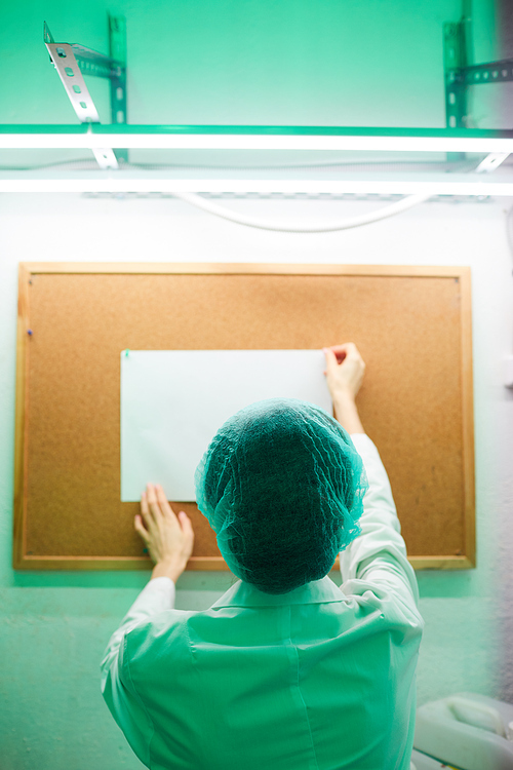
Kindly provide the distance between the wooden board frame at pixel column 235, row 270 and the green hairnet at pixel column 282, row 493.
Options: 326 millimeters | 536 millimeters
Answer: 536 millimeters
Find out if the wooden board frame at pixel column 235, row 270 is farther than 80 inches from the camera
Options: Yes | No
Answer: No
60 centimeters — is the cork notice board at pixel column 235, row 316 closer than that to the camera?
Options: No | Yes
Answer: No
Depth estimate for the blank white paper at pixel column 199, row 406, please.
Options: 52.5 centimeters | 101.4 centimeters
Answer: 101.4 centimeters
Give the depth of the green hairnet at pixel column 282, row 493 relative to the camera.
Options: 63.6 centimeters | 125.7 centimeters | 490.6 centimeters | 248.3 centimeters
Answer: 63.6 centimeters
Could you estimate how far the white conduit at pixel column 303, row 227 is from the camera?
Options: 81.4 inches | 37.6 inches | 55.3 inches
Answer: 37.6 inches
